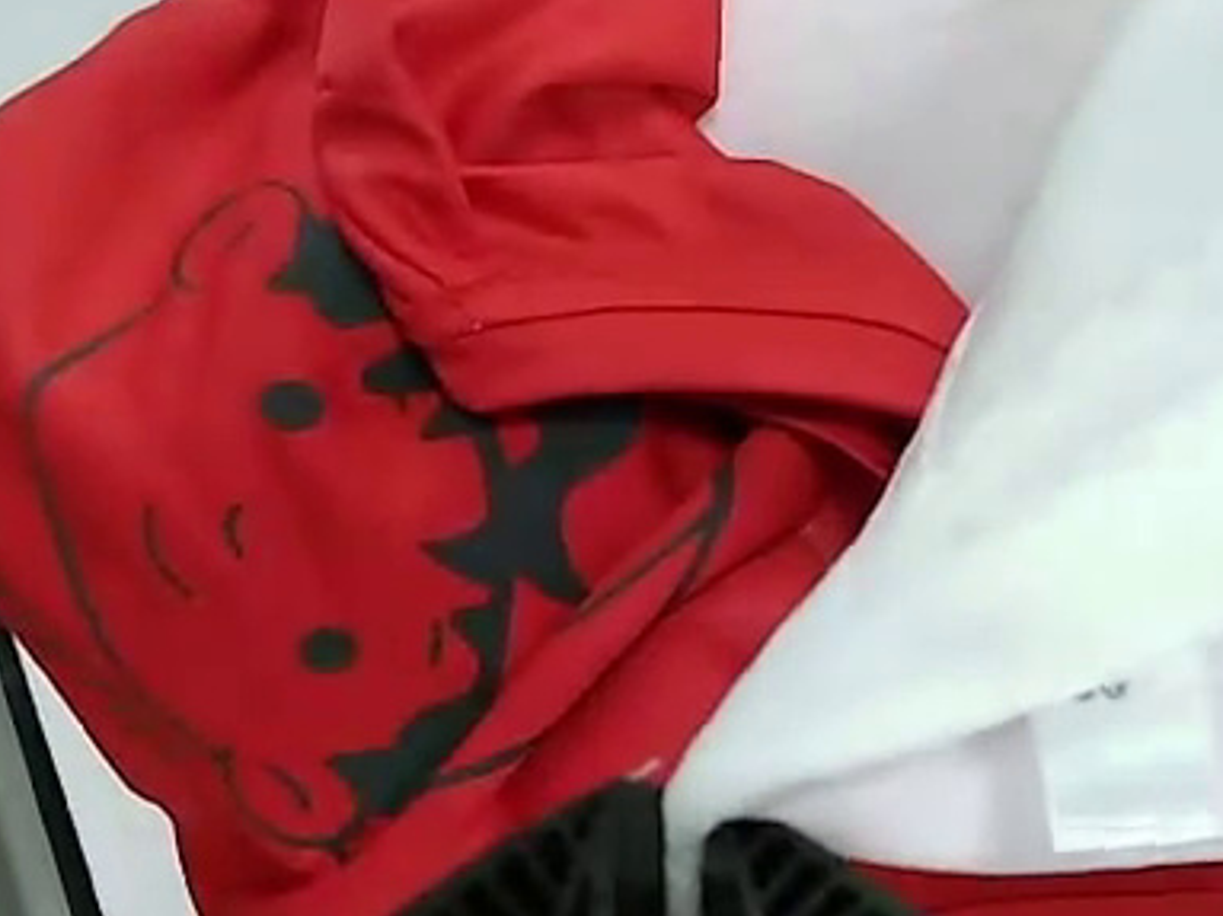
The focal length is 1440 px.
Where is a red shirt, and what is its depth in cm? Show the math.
Pixel: (333, 499)
Opposite edges: (28, 647), (733, 162)
Apparent span = √((733 − 28)² + (647 − 162)²) = 856 px
Physical span ≈ 16.3 cm
Depth = focal length × physical span ÷ apparent span = 1440 × 16.3 ÷ 856 = 27.4 cm
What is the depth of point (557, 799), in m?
0.26
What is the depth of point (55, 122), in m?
0.28
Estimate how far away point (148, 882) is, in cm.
39.9
